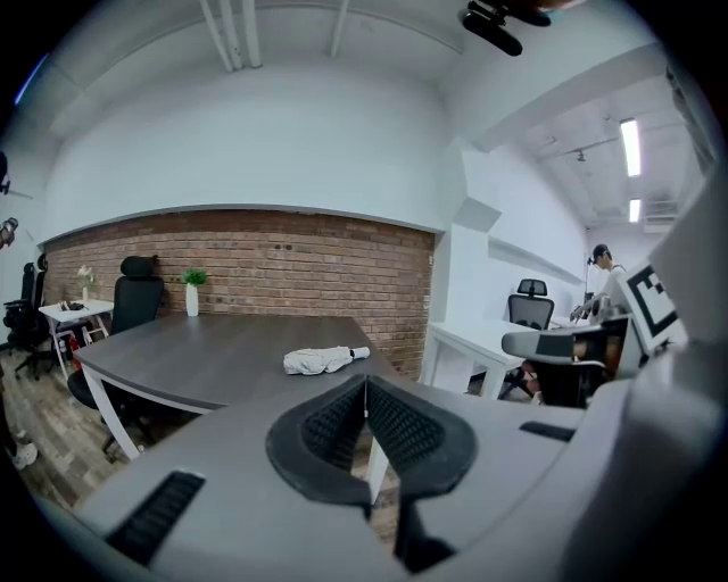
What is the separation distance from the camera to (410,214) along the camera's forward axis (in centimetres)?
109.4

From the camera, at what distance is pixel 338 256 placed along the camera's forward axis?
3.690 ft

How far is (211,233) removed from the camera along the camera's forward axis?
882 millimetres

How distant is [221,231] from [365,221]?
985mm

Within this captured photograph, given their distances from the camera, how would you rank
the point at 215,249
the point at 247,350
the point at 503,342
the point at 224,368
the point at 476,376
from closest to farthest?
the point at 503,342 → the point at 224,368 → the point at 247,350 → the point at 215,249 → the point at 476,376

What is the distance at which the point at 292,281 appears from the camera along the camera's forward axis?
1059 mm

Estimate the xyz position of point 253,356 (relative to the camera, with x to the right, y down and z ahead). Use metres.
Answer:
(-0.382, 0.228, 0.511)

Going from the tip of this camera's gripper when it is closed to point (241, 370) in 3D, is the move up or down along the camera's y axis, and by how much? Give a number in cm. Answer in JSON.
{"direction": "down", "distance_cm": 18.4}

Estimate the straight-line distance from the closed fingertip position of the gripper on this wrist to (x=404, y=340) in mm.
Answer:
1292

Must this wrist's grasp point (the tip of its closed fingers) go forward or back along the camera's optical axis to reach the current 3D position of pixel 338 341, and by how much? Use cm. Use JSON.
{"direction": "forward", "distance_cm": 61.5}

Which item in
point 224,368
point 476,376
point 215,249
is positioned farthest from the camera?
point 476,376

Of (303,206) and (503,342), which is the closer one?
(503,342)

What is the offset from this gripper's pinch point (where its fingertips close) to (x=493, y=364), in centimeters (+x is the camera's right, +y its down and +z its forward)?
(55.6, 26.9, 50.1)

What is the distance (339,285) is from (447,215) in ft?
3.110

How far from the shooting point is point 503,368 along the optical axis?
56.8cm

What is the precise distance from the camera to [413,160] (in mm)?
1074

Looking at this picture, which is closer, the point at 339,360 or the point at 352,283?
the point at 339,360

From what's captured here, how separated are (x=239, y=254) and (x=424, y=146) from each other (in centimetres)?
159.4

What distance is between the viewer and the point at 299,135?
2.806 feet

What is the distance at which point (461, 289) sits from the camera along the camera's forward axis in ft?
3.878

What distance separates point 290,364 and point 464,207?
1.342 meters

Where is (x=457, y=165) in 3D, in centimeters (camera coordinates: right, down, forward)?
(68.7, -91.8, 99.7)

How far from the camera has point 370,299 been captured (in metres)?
1.208

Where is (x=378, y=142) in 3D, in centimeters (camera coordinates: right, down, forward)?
(10.2, -105.4, 99.4)

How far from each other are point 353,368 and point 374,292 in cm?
74.6

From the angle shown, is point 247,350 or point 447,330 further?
point 447,330

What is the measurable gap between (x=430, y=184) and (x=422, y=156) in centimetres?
25.1
